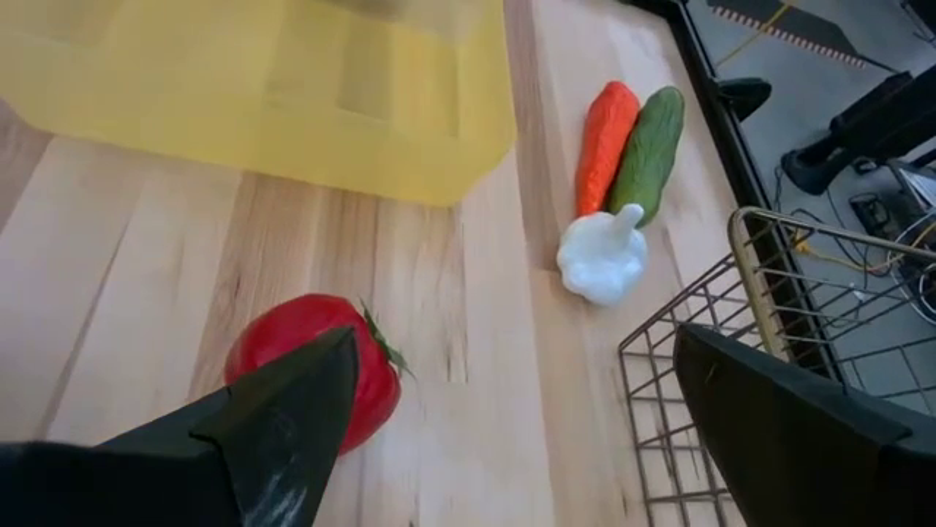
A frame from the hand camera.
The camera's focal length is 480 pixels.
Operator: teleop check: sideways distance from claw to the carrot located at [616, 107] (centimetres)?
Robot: 10 right
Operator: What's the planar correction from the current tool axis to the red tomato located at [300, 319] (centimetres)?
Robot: 8 left, 3 down
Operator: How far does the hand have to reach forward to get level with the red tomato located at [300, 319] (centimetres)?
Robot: 7
